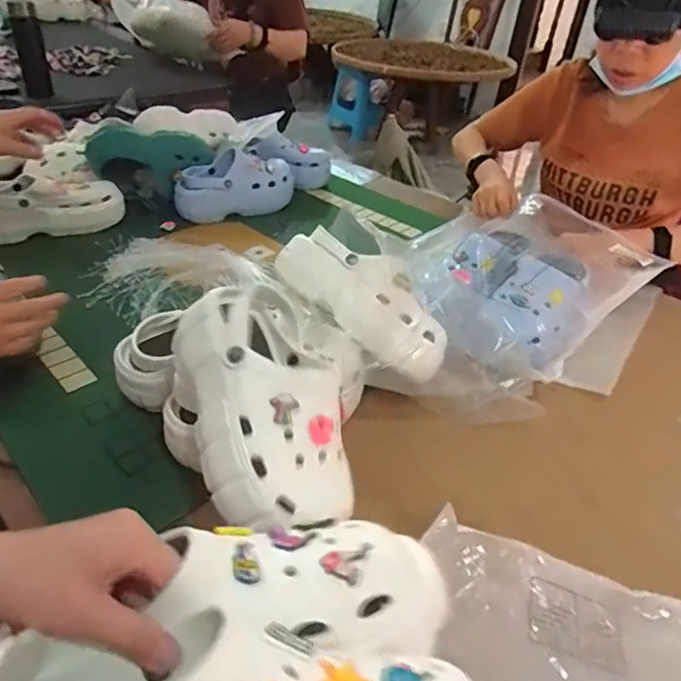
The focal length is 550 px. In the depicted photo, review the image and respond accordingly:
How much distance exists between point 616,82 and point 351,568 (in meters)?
0.898

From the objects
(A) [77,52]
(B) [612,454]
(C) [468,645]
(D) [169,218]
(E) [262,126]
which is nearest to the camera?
(C) [468,645]

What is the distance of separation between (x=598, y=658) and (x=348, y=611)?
0.270 metres

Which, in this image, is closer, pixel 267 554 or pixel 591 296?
pixel 267 554

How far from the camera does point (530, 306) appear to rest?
73.8cm

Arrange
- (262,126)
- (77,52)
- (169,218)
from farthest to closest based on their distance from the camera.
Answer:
(77,52), (262,126), (169,218)

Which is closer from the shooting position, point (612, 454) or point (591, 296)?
point (612, 454)

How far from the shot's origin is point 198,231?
994mm

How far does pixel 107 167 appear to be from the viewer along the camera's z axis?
3.222ft

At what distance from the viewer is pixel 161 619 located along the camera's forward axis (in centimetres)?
29.5

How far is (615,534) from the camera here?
558 mm

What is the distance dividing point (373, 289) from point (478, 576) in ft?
1.081

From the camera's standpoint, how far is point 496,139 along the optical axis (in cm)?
113.1

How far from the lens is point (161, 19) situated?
4.814 ft

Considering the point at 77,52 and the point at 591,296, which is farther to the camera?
the point at 77,52

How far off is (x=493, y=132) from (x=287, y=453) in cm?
91.1

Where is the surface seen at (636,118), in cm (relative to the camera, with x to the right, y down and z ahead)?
(49.7, -37.4, 94.6)

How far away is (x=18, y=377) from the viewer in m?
0.635

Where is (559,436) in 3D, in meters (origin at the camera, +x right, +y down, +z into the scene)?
(0.247, 0.108, 0.640)

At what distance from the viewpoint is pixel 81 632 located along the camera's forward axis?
0.278 meters

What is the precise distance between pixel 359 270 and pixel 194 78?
1.281 m

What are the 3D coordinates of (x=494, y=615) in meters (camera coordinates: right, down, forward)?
(0.127, 0.229, 0.473)

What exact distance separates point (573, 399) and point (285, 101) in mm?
1715
